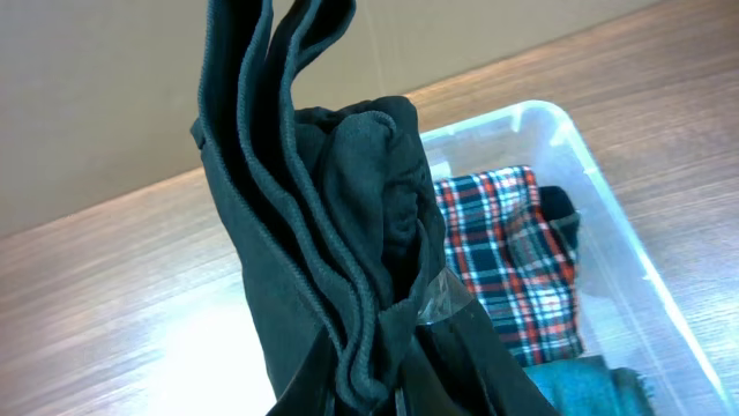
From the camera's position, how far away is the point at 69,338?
0.47 meters

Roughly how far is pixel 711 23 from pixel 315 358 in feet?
2.01

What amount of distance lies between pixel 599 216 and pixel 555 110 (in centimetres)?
8.8

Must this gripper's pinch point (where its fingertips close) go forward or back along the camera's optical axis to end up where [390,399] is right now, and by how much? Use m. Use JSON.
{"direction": "back", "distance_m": 0.026}

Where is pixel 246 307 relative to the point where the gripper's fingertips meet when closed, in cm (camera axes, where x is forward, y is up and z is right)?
(33.4, -8.0, -14.1)

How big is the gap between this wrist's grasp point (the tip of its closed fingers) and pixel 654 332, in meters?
0.23

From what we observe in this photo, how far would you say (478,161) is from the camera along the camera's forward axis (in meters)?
0.34

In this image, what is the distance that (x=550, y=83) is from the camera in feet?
1.51

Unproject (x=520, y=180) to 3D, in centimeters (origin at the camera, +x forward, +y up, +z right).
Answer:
(32.3, 2.4, 12.9)

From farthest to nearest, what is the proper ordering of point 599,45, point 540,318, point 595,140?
point 599,45 > point 595,140 > point 540,318

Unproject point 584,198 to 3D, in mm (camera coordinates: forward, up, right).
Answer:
(272, 8, 156)

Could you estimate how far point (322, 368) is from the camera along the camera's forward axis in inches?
2.71

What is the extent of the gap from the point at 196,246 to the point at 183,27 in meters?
0.26

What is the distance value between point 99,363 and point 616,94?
0.69 m

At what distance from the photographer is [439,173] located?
0.34 meters

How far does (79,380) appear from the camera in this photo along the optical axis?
0.44 m

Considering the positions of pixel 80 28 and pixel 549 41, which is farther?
pixel 549 41

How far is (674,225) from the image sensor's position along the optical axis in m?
0.36

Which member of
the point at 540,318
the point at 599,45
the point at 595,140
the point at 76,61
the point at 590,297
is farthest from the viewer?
the point at 599,45

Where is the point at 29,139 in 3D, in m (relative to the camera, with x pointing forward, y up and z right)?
(0.411, 0.077, -0.378)

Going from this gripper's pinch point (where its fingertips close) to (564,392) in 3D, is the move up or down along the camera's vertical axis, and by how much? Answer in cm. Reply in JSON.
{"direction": "down", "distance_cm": 8.8}

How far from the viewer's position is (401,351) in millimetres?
70

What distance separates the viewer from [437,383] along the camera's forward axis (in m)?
0.06

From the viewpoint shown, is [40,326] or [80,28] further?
[40,326]

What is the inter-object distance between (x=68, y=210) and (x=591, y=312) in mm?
667

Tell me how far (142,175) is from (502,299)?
0.48 meters

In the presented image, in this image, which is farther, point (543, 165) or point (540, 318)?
point (543, 165)
